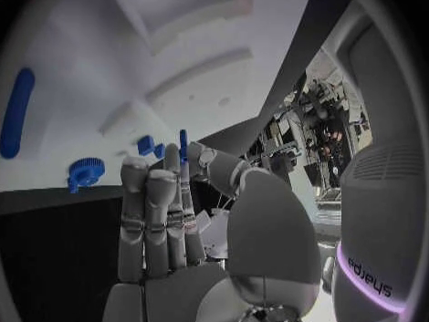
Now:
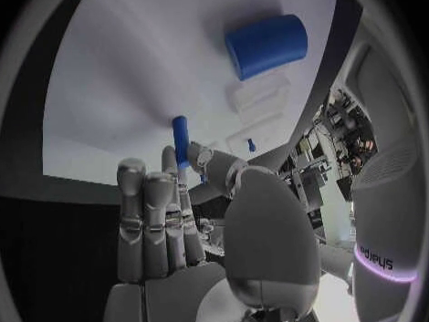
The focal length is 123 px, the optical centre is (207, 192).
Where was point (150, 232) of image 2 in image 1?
moved
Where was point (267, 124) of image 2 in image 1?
[224, 70]
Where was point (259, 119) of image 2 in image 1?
[206, 58]
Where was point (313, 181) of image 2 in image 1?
[282, 166]
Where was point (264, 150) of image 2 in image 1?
[224, 123]
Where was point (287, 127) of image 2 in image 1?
[260, 88]
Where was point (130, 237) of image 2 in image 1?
on the gripper
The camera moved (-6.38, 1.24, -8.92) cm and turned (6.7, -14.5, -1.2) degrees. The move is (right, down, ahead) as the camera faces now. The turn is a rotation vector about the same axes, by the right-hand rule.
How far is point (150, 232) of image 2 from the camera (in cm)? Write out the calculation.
Same point in image 1: it moved, so can't triangulate
Depth ≈ 7.5 cm
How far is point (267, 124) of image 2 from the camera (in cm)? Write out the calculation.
Same point in image 1: (224, 70)
Lens distortion: too large to triangulate
Depth ≈ 19.1 cm
